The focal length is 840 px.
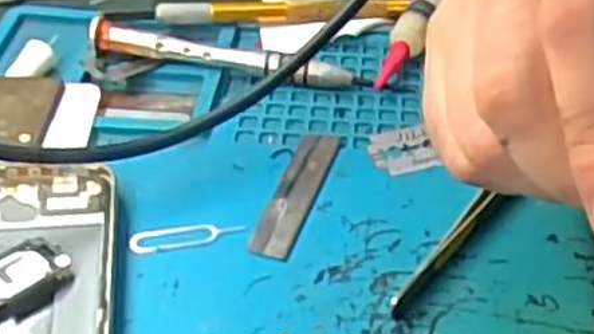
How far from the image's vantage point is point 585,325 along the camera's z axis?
22.3 centimetres

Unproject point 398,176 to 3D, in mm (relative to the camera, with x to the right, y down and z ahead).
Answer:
(34, 3, 272)

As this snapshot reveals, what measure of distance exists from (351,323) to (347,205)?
46 mm

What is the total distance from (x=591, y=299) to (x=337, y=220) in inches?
3.14

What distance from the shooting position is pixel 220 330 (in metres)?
0.230

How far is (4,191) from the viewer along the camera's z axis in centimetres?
26.5

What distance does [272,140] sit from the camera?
0.288 metres

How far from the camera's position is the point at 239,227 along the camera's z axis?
0.257 meters

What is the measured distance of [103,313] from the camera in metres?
0.230

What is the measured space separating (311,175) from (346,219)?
0.022m

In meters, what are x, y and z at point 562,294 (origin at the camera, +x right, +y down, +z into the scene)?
(0.076, 0.037, 0.231)

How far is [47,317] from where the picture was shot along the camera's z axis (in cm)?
23.4

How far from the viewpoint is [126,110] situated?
303 mm

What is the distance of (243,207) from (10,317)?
0.072 metres

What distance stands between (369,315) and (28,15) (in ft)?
0.634

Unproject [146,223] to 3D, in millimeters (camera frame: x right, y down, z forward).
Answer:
(-44, 17, 261)

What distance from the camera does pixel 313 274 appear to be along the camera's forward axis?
243 millimetres
